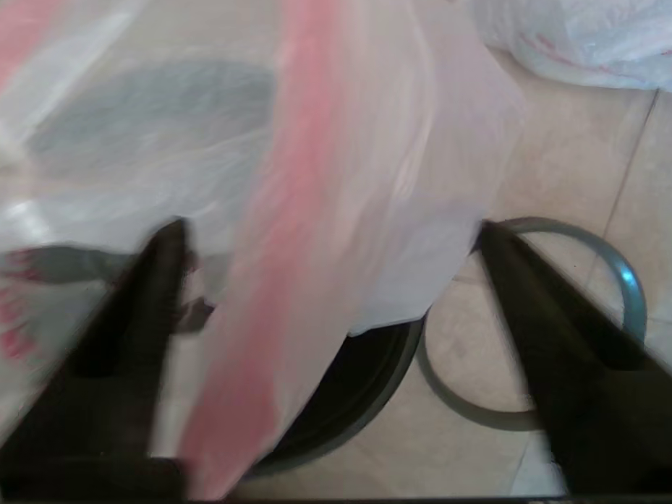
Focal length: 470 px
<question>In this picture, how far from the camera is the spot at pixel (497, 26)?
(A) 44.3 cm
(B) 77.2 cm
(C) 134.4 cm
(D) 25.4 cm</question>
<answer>(A) 44.3 cm</answer>
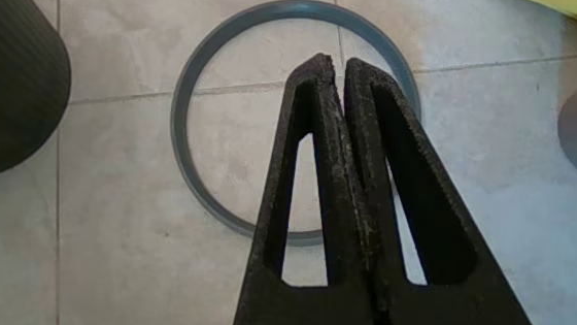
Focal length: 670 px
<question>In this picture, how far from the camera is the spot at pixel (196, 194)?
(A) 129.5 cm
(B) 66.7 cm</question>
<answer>(B) 66.7 cm</answer>
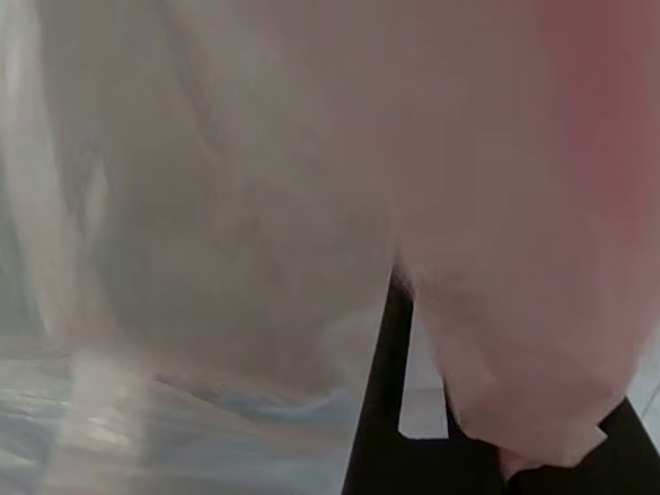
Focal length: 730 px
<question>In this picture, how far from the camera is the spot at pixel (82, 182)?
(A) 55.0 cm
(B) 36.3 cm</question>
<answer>(B) 36.3 cm</answer>
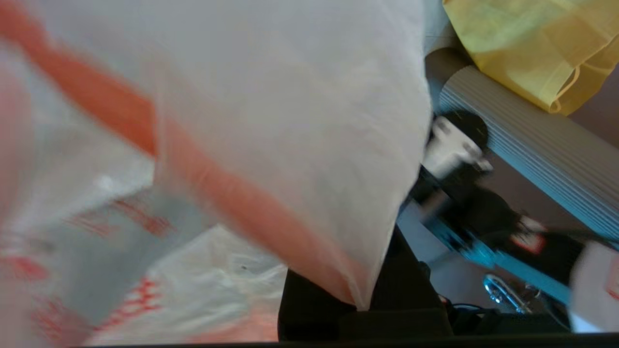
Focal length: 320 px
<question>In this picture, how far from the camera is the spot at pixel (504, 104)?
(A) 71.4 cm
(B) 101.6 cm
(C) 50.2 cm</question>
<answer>(A) 71.4 cm</answer>
